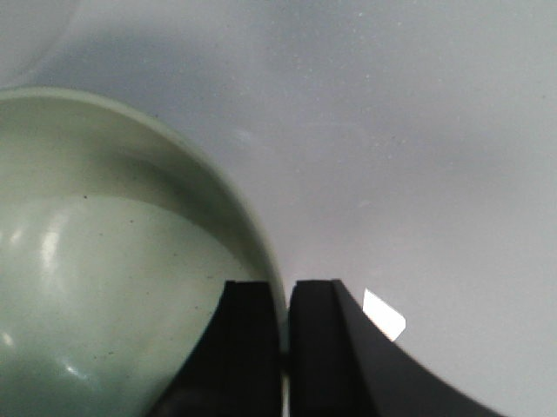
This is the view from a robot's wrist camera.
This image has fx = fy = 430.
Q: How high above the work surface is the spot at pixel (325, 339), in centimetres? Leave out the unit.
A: 8.0
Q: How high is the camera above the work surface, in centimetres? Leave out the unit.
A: 16.6
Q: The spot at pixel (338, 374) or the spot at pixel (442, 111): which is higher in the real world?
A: spot at pixel (338, 374)
